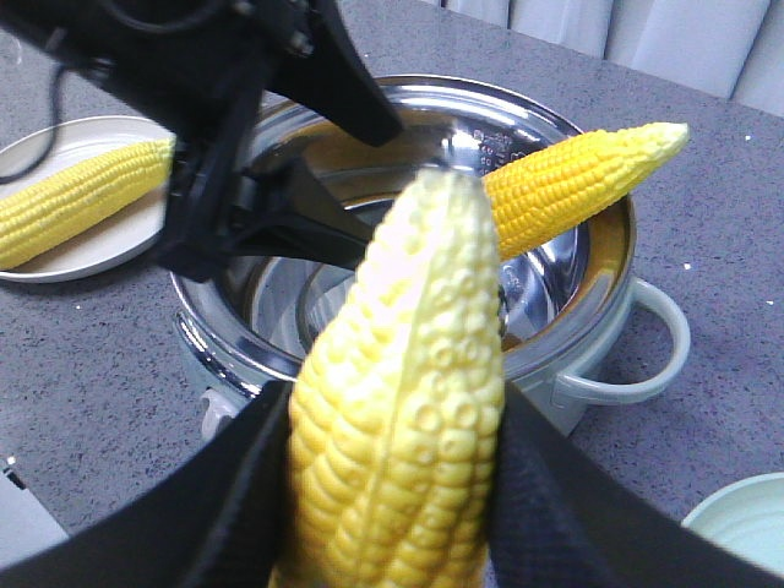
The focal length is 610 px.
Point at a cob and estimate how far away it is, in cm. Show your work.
Position in the image: (47, 213)
Edge pixels: (67, 168), (95, 224)
Size in pixels = √((95 − 67)² + (224 − 168)²) = 63 px
True size ≈ 4.7 cm
Depth = focal length × true size / size in pixels = 610 × 4.7 / 63 = 45.5 cm
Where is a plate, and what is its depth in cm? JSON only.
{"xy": [126, 233], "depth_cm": 49.3}
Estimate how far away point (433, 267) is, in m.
0.093
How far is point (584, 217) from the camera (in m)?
0.316
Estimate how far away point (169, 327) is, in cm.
43.4
